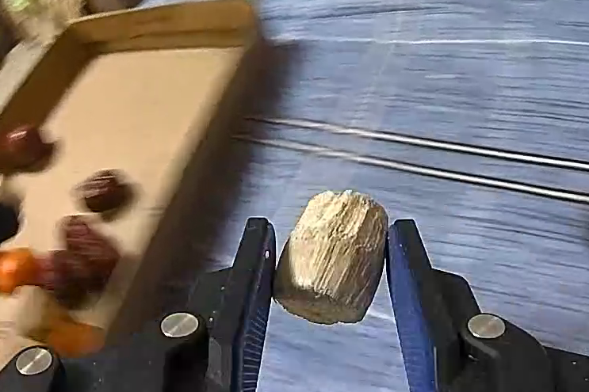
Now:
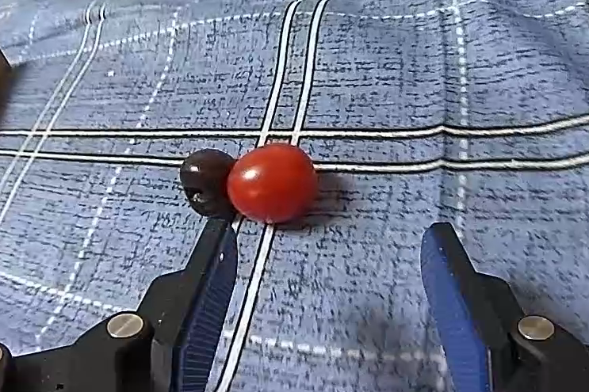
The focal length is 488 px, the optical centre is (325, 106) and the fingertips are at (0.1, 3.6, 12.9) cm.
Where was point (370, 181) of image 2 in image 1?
out of view
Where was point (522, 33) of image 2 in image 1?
out of view
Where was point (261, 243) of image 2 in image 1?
out of view
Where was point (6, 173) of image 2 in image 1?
[306, 173]
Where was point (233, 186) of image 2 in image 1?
out of view
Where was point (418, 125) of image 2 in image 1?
out of view
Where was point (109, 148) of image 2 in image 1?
[456, 164]
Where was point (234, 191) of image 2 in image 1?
out of view
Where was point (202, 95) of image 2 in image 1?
[562, 122]
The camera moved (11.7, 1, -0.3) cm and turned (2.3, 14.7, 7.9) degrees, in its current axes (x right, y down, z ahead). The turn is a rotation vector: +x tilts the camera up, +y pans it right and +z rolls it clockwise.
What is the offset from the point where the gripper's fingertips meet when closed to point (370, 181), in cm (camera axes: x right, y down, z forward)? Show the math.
Match in image 1: out of view, so can't triangulate
Depth ≈ 18.2 cm
Right of the camera = (x - centre x) · depth / focal length = (370 - 325) · 18.2 / 488 = 1.7 cm
Down from the camera = (y - centre y) · depth / focal length = (181 - 106) · 18.2 / 488 = 2.8 cm
Offset = (right, down, depth) - fingertips = (1.7, 2.8, 18.2) - (0.1, 3.6, 12.9) = (1.6, -0.8, 5.3) cm
Would the fingertips close on that exact spot? no
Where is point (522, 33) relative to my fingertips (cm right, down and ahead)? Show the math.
Match in image 1: out of view, so can't triangulate
Depth ≈ 20.0 cm
Right of the camera ≈ 8.6 cm
Down from the camera ≈ -3.2 cm
Offset = (right, down, depth) - fingertips = (8.6, -3.2, 20.0) - (0.1, 3.6, 12.9) = (8.5, -6.8, 7.1) cm
Would the fingertips close on that exact spot? no
